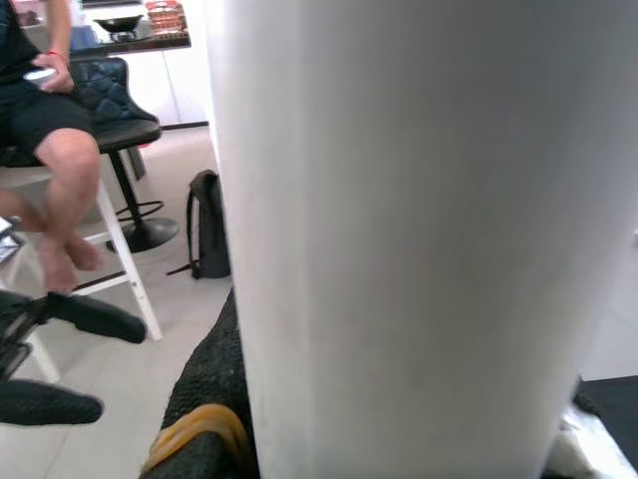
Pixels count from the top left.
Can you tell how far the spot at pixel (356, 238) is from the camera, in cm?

Somewhere near 4.3 cm.

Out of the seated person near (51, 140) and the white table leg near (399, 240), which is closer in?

The white table leg is nearer.

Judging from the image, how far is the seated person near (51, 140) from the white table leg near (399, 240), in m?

It comes to 1.218 m.

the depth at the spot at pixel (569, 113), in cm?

Its depth is about 3.7 cm.

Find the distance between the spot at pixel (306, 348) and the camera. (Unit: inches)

That's 2.0 in.

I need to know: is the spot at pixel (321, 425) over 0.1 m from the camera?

No

